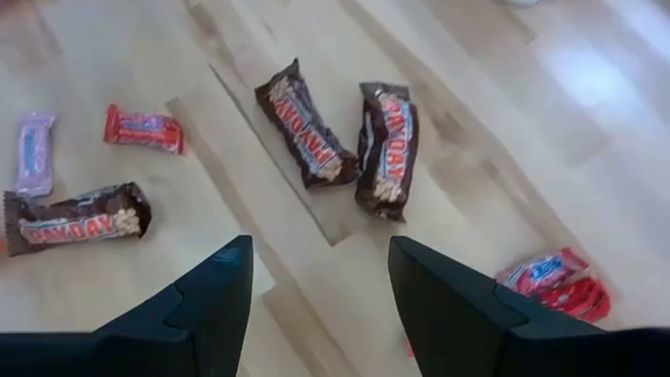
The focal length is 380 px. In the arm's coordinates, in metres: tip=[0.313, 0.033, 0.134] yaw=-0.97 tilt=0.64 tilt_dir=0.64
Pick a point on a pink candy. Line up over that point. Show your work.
Pink candy: at (35, 166)
Going straight down, the gripper lands at: (319, 284)
Gap right in the picture ≈ -0.195 m
Gap up in the picture ≈ 0.079 m
Picture right, in the arm's axes = (cos(yaw), sin(yaw)) = (cos(-0.97), sin(-0.97)) = (0.565, -0.825)
Picture up, in the arm's axes = (-sin(yaw), cos(yaw)) = (0.825, 0.565)
Move = gap right × picture right + gap up × picture up = -0.195 × (0.565, -0.825) + 0.079 × (0.825, 0.565) = (-0.045, 0.206) m
New position = tip + move = (0.313, 0.033) + (-0.045, 0.206) = (0.268, 0.239) m
Distance to move = √((-0.045)² + 0.206²) = 0.211 m
Lined up before the move (within 0.02 m)? 0.211 ≥ 0.02, so no
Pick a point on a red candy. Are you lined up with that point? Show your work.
Red candy: at (131, 128)
Going straight down, the gripper lands at: (319, 284)
Gap right in the picture ≈ -0.129 m
Gap up in the picture ≈ 0.104 m
Picture right, in the arm's axes = (cos(yaw), sin(yaw)) = (cos(-0.97), sin(-0.97)) = (0.565, -0.825)
Picture up, in the arm's axes = (-sin(yaw), cos(yaw)) = (0.825, 0.565)
Move = gap right × picture right + gap up × picture up = -0.129 × (0.565, -0.825) + 0.104 × (0.825, 0.565) = (0.013, 0.165) m
New position = tip + move = (0.313, 0.033) + (0.013, 0.165) = (0.326, 0.198) m
Distance to move = √(0.013² + 0.165²) = 0.166 m
Lined up (within 0.02 m)? 0.166 ≥ 0.02, so no
